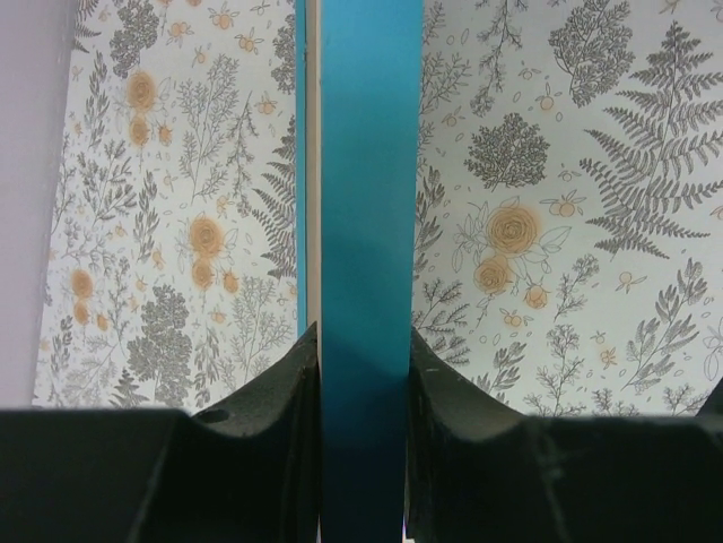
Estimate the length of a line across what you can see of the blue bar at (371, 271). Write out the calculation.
Physical size ≈ 1.9 cm
Edges: (322, 271), (411, 271)
Apparent size = 411 - 322 = 89 px
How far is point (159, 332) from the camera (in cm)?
52.6
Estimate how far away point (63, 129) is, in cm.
52.8
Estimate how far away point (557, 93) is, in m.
0.326
